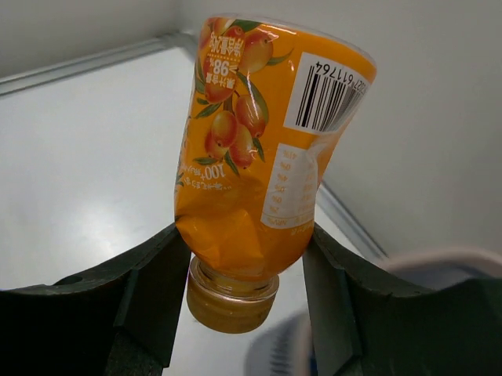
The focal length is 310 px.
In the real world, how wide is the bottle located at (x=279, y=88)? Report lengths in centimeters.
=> ~5.2 centimeters
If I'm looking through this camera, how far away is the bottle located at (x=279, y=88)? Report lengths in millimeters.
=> ~91 millimeters
